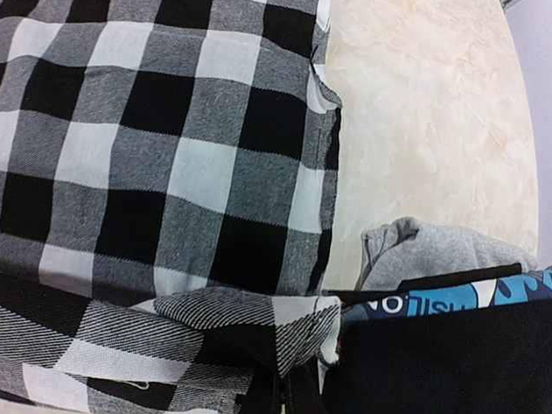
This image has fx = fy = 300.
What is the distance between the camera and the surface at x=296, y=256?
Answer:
17.7 cm
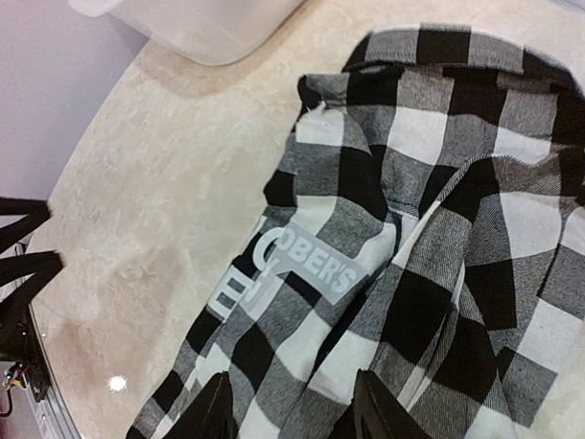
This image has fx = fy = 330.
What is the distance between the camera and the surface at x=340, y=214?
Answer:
21.2 cm
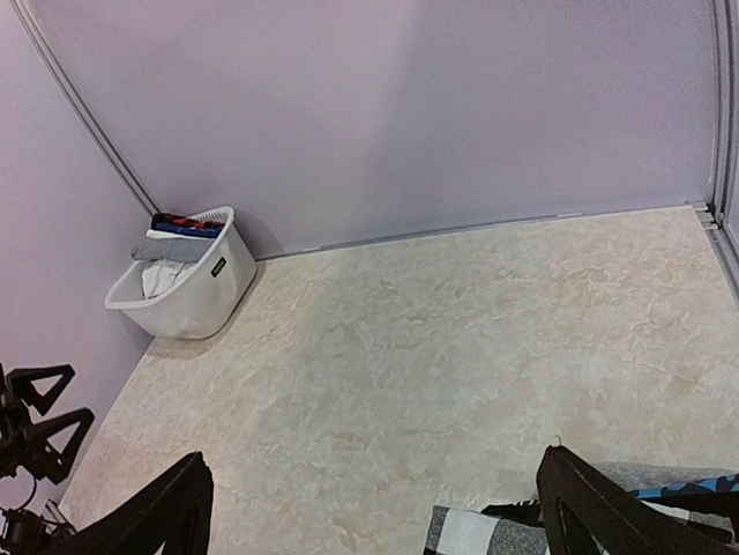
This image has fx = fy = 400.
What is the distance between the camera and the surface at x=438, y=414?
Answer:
43.4 cm
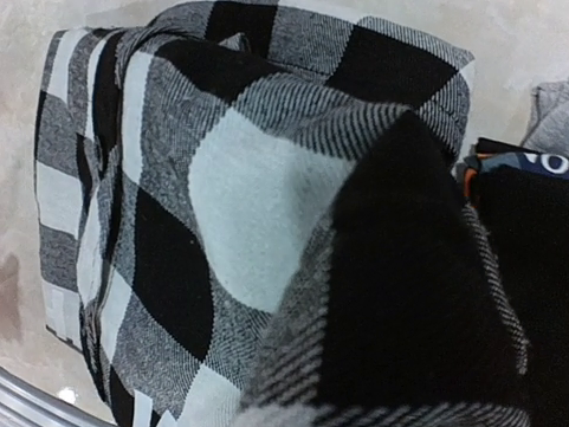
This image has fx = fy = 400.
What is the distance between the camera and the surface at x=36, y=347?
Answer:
26.9 cm
